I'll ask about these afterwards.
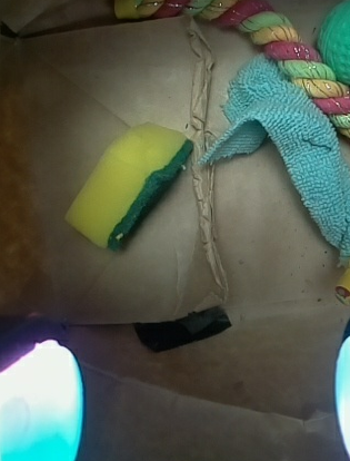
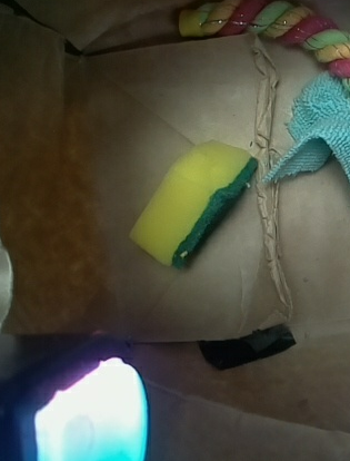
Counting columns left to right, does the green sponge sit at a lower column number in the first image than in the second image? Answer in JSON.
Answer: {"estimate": "yes"}
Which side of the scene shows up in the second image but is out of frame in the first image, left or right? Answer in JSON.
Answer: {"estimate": "left"}
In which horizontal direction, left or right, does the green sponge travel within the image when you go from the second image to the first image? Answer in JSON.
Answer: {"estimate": "left"}
